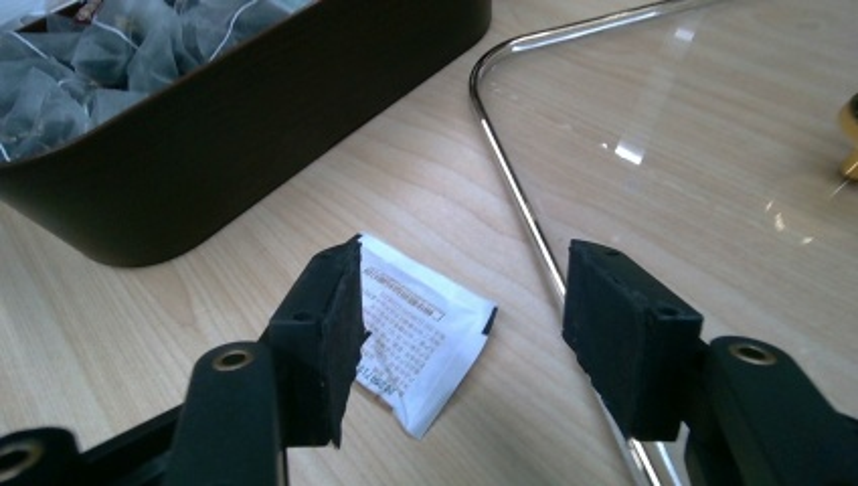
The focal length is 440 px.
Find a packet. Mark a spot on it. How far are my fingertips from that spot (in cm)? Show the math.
Where the fingertips would meet: pixel (462, 276), depth ~ 11.2 cm
Packet: pixel (430, 329), depth ~ 15.0 cm
Ahead = object depth - fingertip depth = 15.0 - 11.2 = 3.8 cm
Right of the fingertips ~ -0.8 cm
Down from the fingertips ~ 2.1 cm
Straight-line distance = sqrt(ahead**2 + right**2 + down**2) = sqrt(3.8**2 + (-0.8)**2 + 2.1**2) = 4.4 cm
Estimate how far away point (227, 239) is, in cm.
18.8
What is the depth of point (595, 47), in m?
0.228
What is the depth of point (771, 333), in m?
0.141
